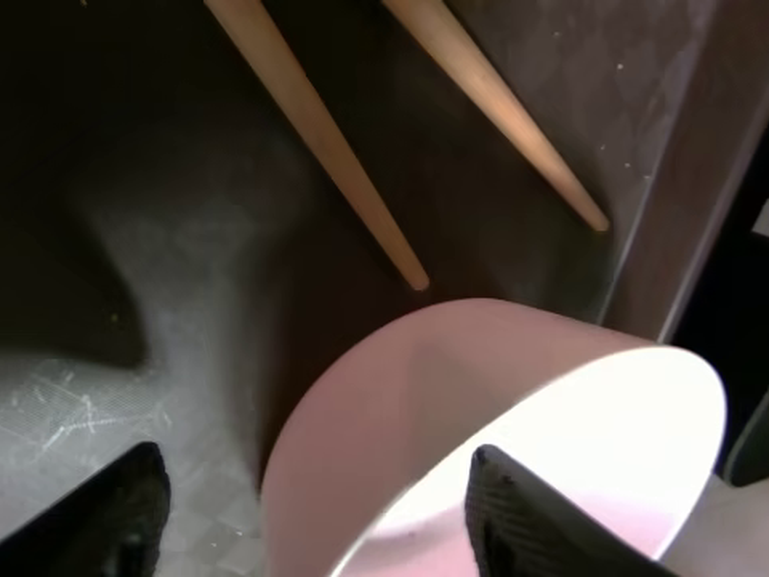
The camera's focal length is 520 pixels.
Projected onto the approach axis, the distance from the fingertips to the chopsticks @ (322, 146) comes to 3.0 cm.
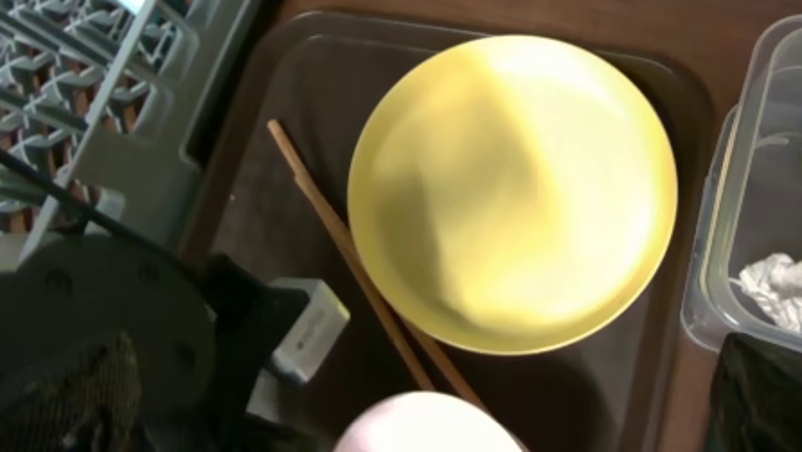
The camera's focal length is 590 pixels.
Projected onto the approach axis, the distance from the fingertips to the chopsticks comes to 22.3 cm.
